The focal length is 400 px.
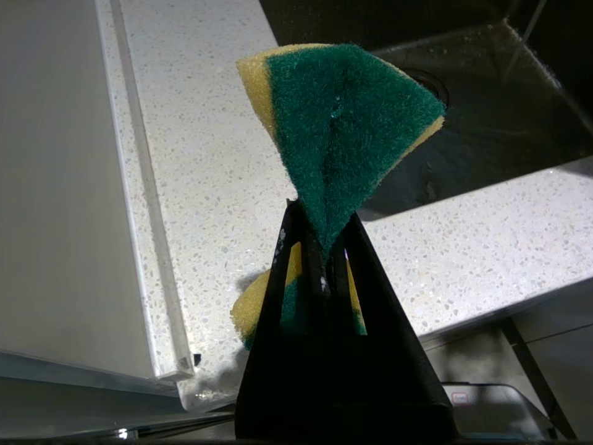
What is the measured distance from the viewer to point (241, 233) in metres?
0.330

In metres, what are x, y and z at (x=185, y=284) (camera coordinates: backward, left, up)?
(-0.306, 0.085, -0.048)

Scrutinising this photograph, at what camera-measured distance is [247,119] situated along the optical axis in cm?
38.1

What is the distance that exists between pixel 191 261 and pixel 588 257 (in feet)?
1.022

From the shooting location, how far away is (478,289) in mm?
311

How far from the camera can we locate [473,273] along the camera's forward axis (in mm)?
316

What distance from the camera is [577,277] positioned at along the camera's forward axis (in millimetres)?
313

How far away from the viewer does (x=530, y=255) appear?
0.321m

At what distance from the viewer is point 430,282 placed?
1.028 ft

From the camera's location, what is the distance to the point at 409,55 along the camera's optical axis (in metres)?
0.679

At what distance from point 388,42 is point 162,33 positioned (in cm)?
40.8

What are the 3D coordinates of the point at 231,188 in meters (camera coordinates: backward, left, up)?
(-0.348, 0.057, 0.029)

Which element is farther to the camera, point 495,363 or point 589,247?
point 495,363

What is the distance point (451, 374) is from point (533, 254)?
82.4 cm

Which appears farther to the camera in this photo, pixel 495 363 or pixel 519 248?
pixel 495 363
